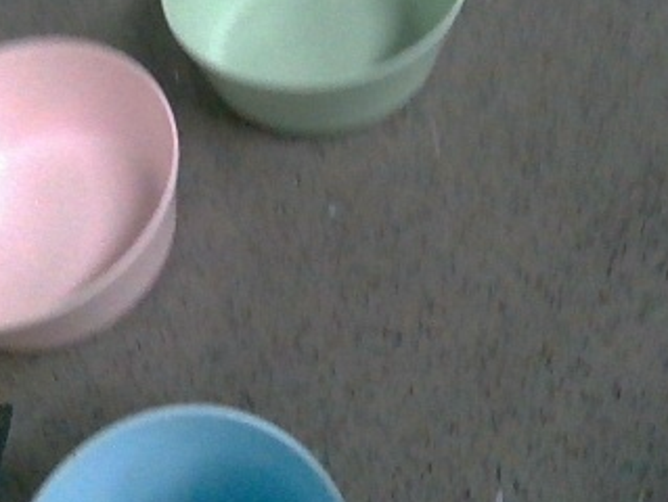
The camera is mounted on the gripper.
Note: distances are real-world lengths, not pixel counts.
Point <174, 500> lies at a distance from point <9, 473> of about eight centimetres.
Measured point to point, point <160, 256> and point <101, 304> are three centimetres apart.
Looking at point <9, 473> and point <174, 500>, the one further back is point <9, 473>.
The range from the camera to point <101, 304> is twenty-six centimetres.
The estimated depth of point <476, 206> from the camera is thirty-two centimetres.
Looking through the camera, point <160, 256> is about twenty-eight centimetres away.
